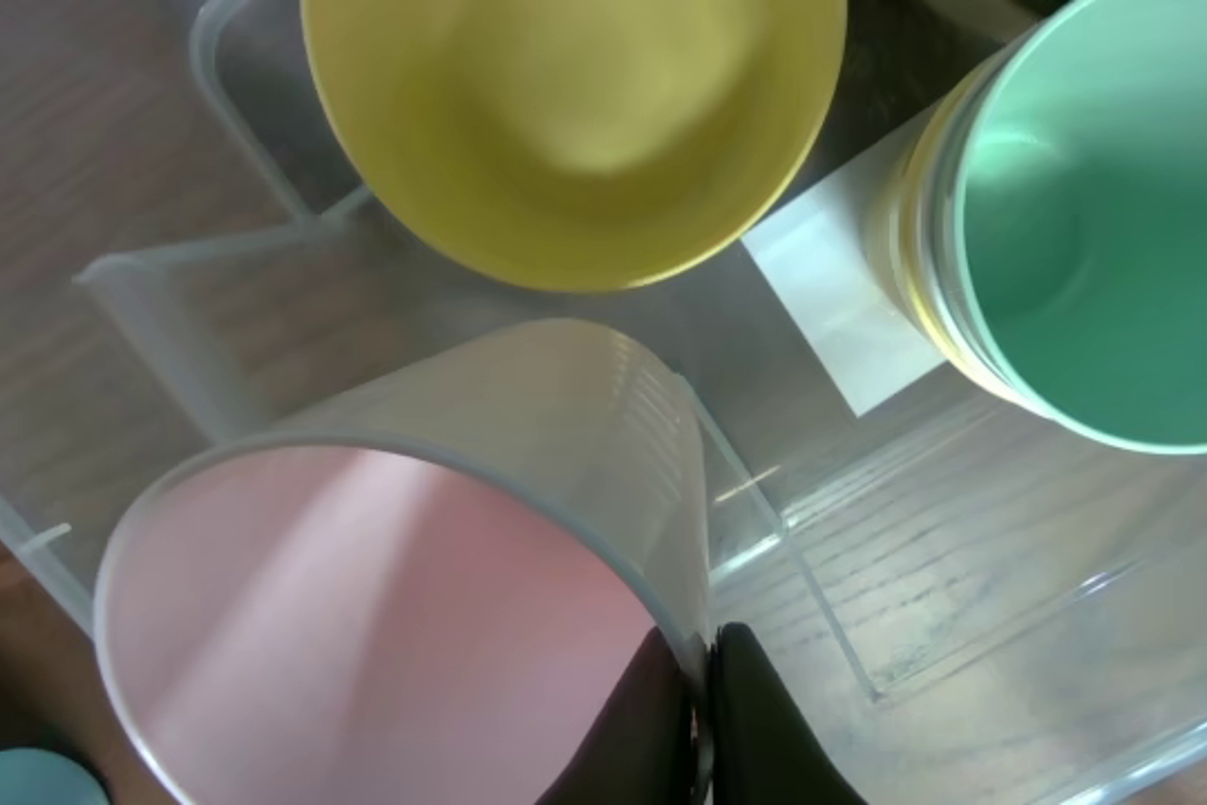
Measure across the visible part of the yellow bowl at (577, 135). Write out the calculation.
True size ≈ 10.6 cm
Edge pixels: (343, 145), (810, 145)
Size in the image = 810 - 343 = 467 px
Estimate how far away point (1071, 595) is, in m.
0.26
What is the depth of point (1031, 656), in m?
0.27
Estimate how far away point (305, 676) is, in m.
0.12
